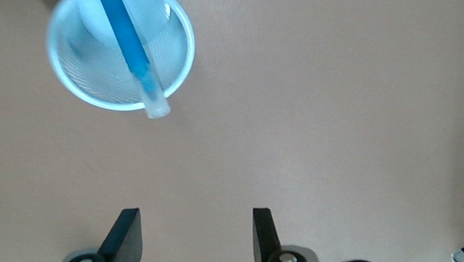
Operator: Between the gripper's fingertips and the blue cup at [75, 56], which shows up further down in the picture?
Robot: the gripper's fingertips
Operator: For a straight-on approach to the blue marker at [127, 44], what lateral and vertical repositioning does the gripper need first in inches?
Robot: 2.0 inches left, then 3.2 inches up
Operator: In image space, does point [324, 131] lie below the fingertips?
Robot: no
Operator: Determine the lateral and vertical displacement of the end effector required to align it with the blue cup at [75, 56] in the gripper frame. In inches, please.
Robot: 3.4 inches left, then 2.9 inches up
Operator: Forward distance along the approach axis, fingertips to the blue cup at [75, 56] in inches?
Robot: approximately 3.9 inches
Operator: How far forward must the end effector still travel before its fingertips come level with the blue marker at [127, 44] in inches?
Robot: approximately 3.7 inches
